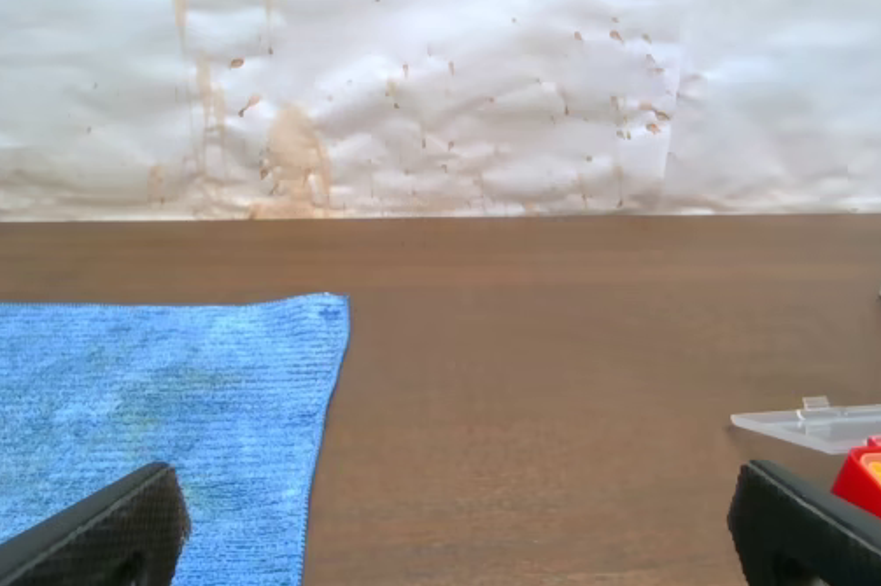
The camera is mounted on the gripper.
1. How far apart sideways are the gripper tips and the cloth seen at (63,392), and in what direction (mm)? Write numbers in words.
Two hundred fifty-seven millimetres left.
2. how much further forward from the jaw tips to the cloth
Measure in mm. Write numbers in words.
Two hundred seven millimetres.
